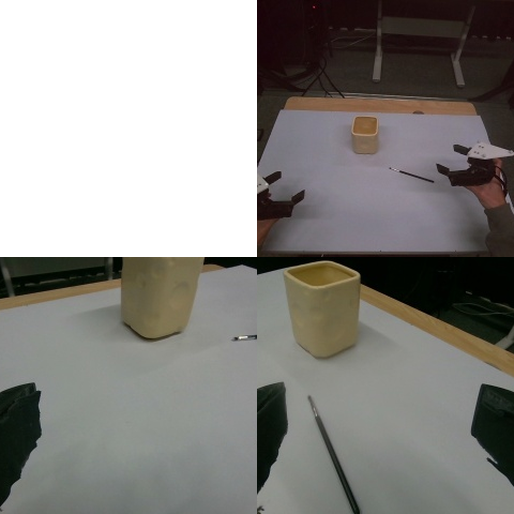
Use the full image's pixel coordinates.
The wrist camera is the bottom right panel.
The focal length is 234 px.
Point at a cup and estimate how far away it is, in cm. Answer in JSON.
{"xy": [323, 306], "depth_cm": 28.8}
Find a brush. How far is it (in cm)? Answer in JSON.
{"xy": [332, 452], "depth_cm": 24.3}
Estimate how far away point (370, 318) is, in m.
0.447
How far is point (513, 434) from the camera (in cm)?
7.2
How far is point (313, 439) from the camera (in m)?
0.255
